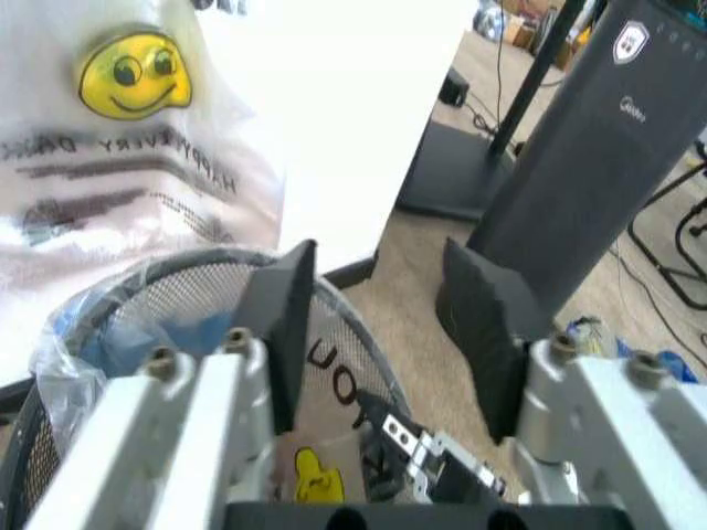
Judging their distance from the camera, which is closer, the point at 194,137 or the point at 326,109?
the point at 194,137

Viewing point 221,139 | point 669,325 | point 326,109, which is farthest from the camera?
point 669,325

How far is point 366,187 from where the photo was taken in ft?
2.146

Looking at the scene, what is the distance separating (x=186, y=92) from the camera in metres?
0.338

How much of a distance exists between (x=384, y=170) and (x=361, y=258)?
7.25 inches

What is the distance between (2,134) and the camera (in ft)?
0.933

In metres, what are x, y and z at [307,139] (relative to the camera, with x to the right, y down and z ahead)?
(-0.065, -0.137, 0.504)

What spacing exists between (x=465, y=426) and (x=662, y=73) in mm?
542

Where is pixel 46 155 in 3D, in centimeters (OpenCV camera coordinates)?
(-27.5, -7.7, 31.4)

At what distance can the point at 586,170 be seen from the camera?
62.0cm

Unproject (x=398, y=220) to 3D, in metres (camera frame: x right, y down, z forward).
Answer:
(0.129, -0.107, 1.046)

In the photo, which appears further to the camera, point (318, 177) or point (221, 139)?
point (318, 177)

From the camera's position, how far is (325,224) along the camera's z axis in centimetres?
64.0

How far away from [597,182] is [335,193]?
45.2 cm

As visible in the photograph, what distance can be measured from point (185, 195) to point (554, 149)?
616 mm

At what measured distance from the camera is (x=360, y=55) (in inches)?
18.97

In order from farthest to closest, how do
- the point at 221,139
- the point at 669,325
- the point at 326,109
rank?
the point at 669,325 → the point at 326,109 → the point at 221,139

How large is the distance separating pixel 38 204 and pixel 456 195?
104.3 centimetres

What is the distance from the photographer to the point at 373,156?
619 mm

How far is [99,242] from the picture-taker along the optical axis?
39.3 cm

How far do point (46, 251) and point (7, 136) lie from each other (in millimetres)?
103

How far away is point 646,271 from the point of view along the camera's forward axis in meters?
1.618

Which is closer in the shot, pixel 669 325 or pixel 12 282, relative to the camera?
pixel 12 282
